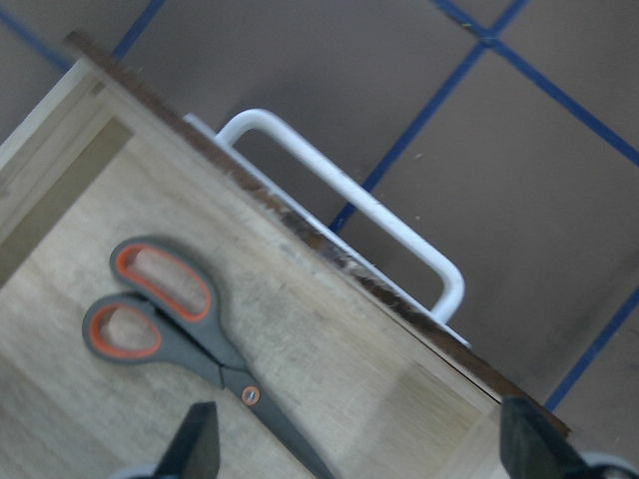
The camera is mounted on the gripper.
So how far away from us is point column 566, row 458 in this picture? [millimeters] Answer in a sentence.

Measured from the camera, point column 566, row 458 is 110 millimeters away.

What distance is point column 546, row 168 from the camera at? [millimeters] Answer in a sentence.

The distance from the camera to point column 546, row 168 is 395 millimeters.

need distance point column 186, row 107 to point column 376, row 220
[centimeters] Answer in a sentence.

As the crow flies, point column 186, row 107 to point column 376, row 220 is 22.2 centimeters.

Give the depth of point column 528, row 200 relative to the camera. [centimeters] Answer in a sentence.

Point column 528, row 200 is at a depth of 39.6 centimeters.

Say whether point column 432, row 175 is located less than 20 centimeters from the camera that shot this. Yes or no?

no

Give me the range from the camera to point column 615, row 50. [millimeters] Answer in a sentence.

Point column 615, row 50 appears at a camera distance of 390 millimeters.

